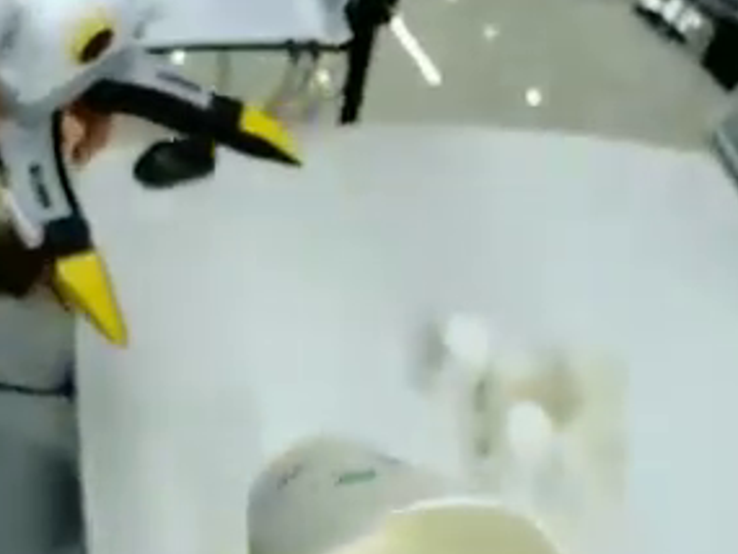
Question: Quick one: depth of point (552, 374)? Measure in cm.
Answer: 49.9

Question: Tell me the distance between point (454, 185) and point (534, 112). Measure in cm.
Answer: 211.6

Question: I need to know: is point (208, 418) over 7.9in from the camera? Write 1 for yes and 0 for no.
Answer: 1

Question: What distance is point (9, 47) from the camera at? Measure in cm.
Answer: 19.4

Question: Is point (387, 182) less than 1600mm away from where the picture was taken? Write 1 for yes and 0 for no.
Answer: 1

